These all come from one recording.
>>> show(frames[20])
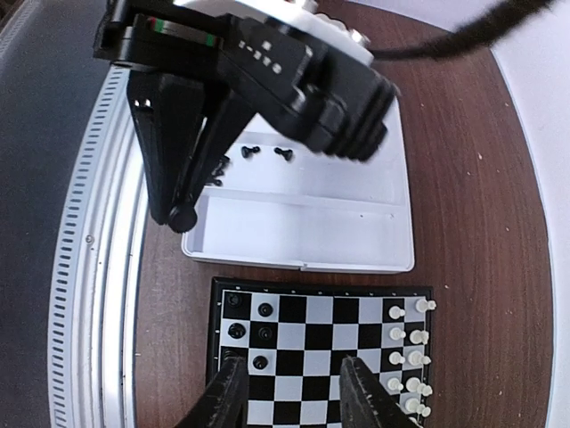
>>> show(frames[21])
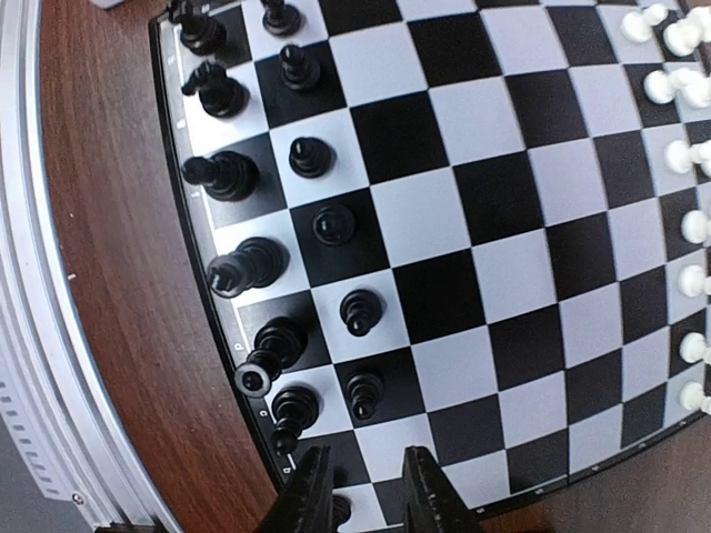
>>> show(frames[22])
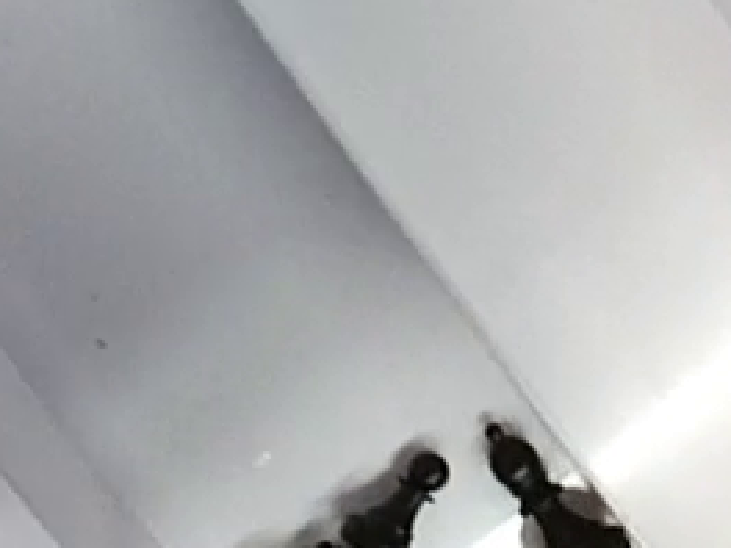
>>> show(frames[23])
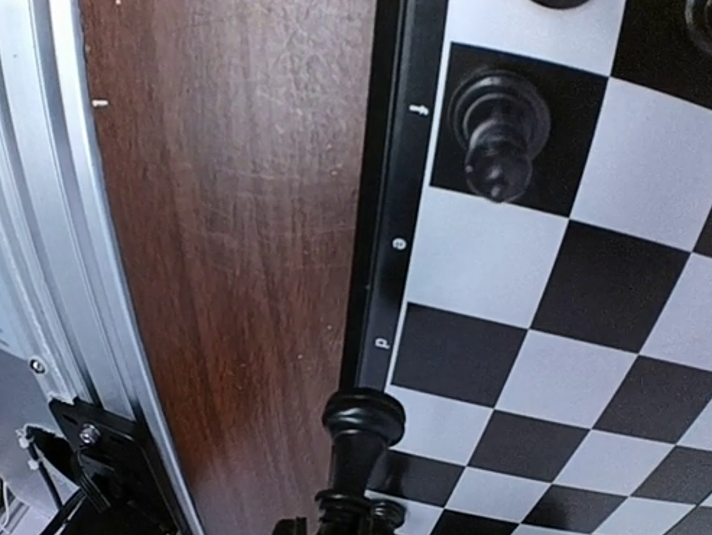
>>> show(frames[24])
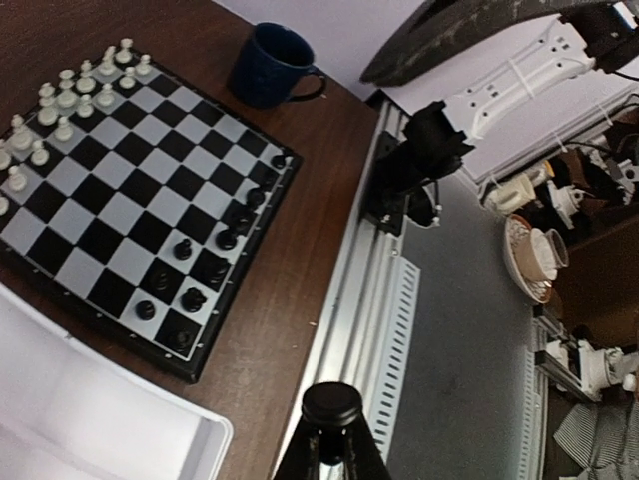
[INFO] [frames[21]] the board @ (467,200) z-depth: 13.7 centimetres.
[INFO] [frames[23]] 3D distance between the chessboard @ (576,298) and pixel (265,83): 9.2 centimetres.
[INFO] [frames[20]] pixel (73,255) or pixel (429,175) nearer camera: Pixel (73,255).
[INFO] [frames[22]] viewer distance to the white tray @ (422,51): 17.3 centimetres.
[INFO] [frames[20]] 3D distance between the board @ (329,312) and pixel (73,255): 33.1 centimetres.
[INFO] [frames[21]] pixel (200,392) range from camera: 16.7 centimetres.
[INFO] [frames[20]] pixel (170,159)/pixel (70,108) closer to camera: Pixel (170,159).
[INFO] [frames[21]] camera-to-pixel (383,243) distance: 14.0 centimetres.
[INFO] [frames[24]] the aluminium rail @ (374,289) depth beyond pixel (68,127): 16.4 centimetres.
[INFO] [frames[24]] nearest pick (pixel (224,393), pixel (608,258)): Pixel (224,393).
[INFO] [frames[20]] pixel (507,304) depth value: 39.3 centimetres.
